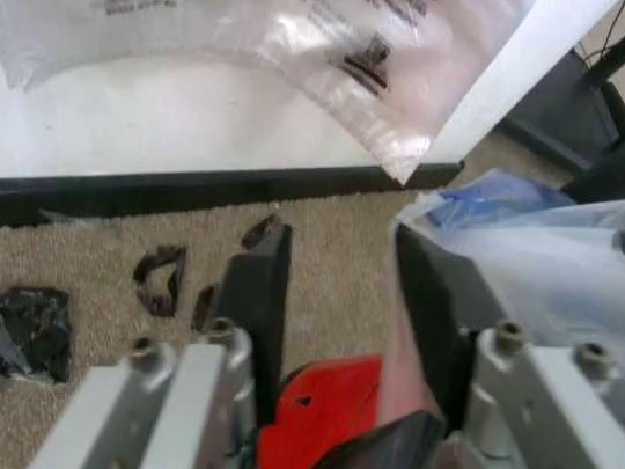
Say which is more distant from the camera: the point at 29,55 or the point at 120,185.
[A] the point at 120,185
[B] the point at 29,55
A
Say which is more distant from the camera: the point at 228,161 or the point at 438,28.
[A] the point at 228,161
[B] the point at 438,28
A
Say which is more distant from the camera: the point at 163,325 or the point at 335,337.
[A] the point at 163,325
[B] the point at 335,337
B
Calculate the distance from the point at 46,7 to the point at 120,185.
[A] 185 millimetres
[B] 307 millimetres
A
Depth estimate for the point at 46,7, please.
[A] 200 millimetres
[B] 403 millimetres
A
Distance of the point at 29,55 relative to the point at 163,325?
[A] 109 millimetres
[B] 230 millimetres
[C] 52 millimetres
[D] 24 millimetres
B
